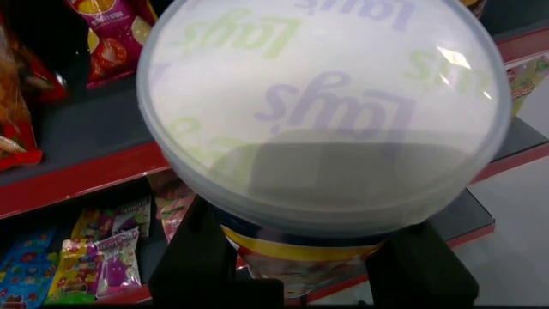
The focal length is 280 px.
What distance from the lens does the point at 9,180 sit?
0.35 m

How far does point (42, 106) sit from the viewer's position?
451 mm

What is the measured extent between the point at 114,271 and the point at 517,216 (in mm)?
1475

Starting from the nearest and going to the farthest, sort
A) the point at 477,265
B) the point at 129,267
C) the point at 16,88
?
1. the point at 16,88
2. the point at 129,267
3. the point at 477,265

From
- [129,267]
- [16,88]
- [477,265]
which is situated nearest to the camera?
[16,88]

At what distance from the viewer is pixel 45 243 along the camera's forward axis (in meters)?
0.78

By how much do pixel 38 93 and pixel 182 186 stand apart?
0.41 m

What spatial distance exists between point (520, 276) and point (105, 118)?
1398mm

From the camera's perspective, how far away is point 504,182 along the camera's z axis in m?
1.24

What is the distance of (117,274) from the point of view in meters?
0.65

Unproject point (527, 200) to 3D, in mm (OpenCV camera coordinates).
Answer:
(1079, 170, 1190)

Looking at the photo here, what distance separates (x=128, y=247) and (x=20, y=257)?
36.2 cm

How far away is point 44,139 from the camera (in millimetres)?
391

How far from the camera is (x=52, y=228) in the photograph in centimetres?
79.8

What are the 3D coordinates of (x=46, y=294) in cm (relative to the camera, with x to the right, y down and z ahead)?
(-58.3, 34.0, 69.7)

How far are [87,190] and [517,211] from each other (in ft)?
4.95

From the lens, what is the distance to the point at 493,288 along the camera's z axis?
3.313 ft

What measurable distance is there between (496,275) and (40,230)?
5.062 feet

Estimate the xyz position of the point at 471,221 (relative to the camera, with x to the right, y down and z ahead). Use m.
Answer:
(0.766, 0.237, 1.083)

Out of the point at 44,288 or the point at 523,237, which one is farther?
the point at 523,237

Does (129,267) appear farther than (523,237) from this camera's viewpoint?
No

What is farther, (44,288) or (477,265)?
(477,265)

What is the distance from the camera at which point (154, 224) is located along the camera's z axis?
744mm
